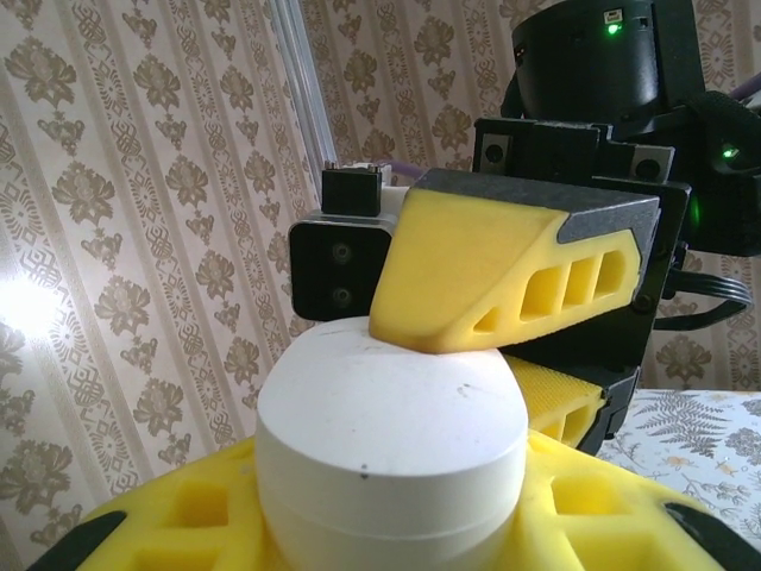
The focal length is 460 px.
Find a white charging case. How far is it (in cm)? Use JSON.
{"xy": [389, 449], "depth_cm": 5.7}
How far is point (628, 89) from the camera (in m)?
0.181
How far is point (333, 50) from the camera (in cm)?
81.6
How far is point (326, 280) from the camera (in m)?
0.178
